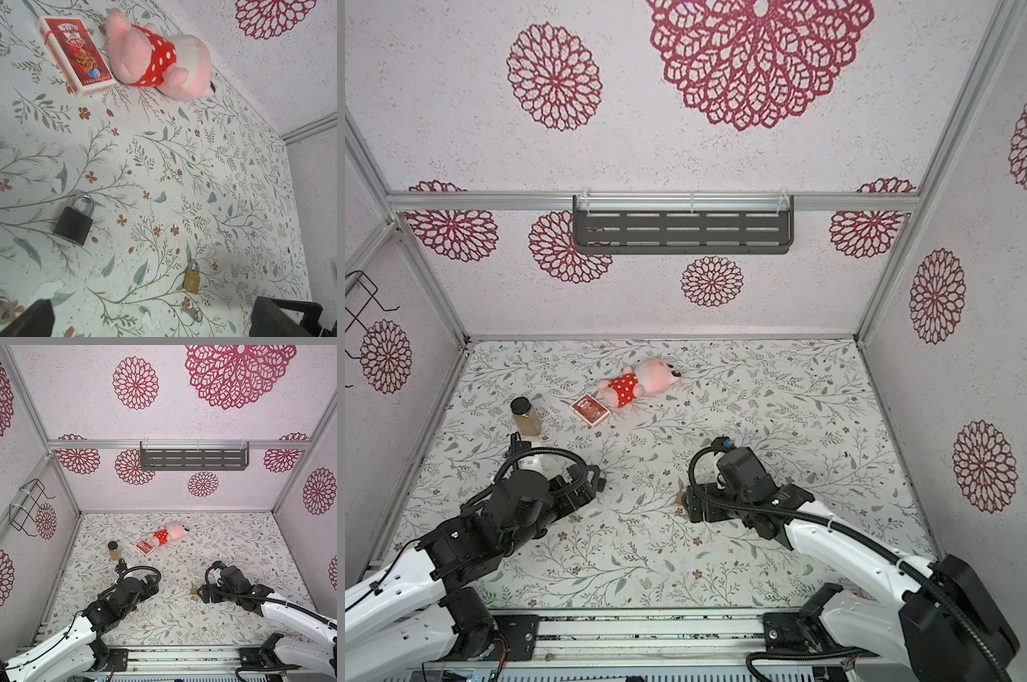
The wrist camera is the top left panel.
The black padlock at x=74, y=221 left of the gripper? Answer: yes
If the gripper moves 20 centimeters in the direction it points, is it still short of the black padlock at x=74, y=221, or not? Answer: no
